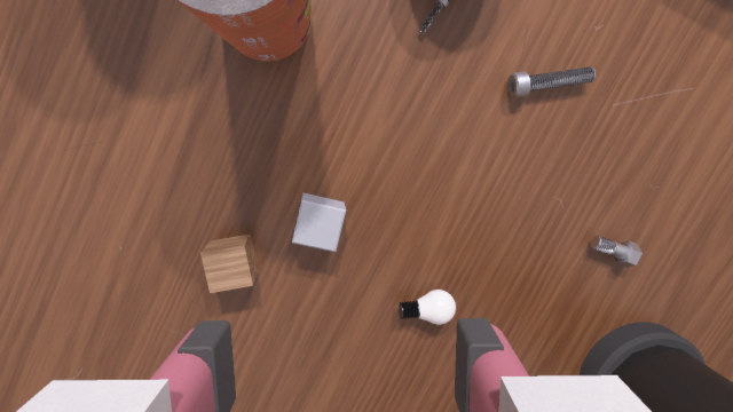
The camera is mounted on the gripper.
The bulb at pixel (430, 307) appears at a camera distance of 0.292m.
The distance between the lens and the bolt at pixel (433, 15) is 0.269m.
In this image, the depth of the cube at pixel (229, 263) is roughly 0.265m.
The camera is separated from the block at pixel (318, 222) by 0.265m.
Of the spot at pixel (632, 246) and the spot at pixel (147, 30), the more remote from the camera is the spot at pixel (632, 246).
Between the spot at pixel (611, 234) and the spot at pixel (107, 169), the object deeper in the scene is the spot at pixel (611, 234).
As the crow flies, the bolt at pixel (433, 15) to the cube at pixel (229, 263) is 0.192m.
